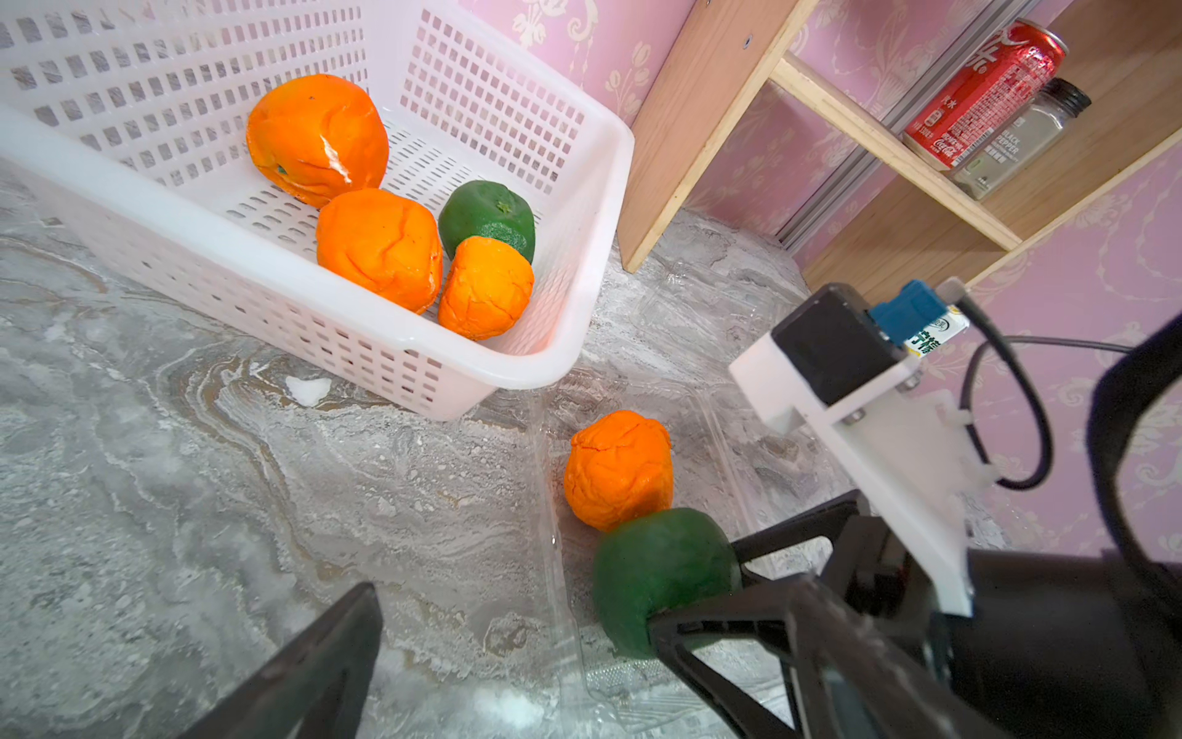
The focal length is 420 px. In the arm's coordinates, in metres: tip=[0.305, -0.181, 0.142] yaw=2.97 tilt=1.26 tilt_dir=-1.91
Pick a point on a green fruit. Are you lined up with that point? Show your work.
Green fruit: pixel (667, 563)
Where the gripper would land if it went straight down: (445, 683)
Gap right in the picture: about 0.074 m
Gap up in the picture: about 0.038 m
Picture right, in the arm's axes = (cos(yaw), sin(yaw)) = (cos(2.97), sin(2.97)) = (-0.985, 0.171)
Picture up, in the arm's axes = (-sin(yaw), cos(yaw)) = (-0.171, -0.985)
Move = gap right * picture right + gap up * picture up = 0.074 * (-0.985, 0.171) + 0.038 * (-0.171, -0.985) = (-0.079, -0.025) m
New position = tip + move = (0.305, -0.181) + (-0.079, -0.025) = (0.226, -0.206) m
Distance to move = sqrt((-0.079)^2 + (-0.025)^2) = 0.083 m
Lined up (within 0.02 m)? 0.083 >= 0.02, so no
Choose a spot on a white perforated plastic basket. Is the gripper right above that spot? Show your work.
White perforated plastic basket: pixel (141, 80)
Where the gripper would land if it went straight down: (445, 683)
Gap right in the picture: about -0.217 m
Gap up in the picture: about 0.208 m
Picture right, in the arm's axes = (cos(yaw), sin(yaw)) = (cos(2.97), sin(2.97)) = (-0.985, 0.171)
Picture up, in the arm's axes = (-sin(yaw), cos(yaw)) = (-0.171, -0.985)
Move = gap right * picture right + gap up * picture up = -0.217 * (-0.985, 0.171) + 0.208 * (-0.171, -0.985) = (0.178, -0.242) m
New position = tip + move = (0.305, -0.181) + (0.178, -0.242) = (0.483, -0.423) m
Distance to move = sqrt(0.178^2 + (-0.242)^2) = 0.300 m
Lined up (within 0.02 m)? 0.300 >= 0.02, so no
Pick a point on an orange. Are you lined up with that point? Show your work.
Orange: pixel (317, 142)
Where the gripper would land if it went straight down: (445, 683)
Gap right in the picture: about -0.145 m
Gap up in the picture: about 0.229 m
Picture right, in the arm's axes = (cos(yaw), sin(yaw)) = (cos(2.97), sin(2.97)) = (-0.985, 0.171)
Picture up, in the arm's axes = (-sin(yaw), cos(yaw)) = (-0.171, -0.985)
Move = gap right * picture right + gap up * picture up = -0.145 * (-0.985, 0.171) + 0.229 * (-0.171, -0.985) = (0.104, -0.250) m
New position = tip + move = (0.305, -0.181) + (0.104, -0.250) = (0.409, -0.431) m
Distance to move = sqrt(0.104^2 + (-0.250)^2) = 0.271 m
Lined up (within 0.02 m)? 0.271 >= 0.02, so no
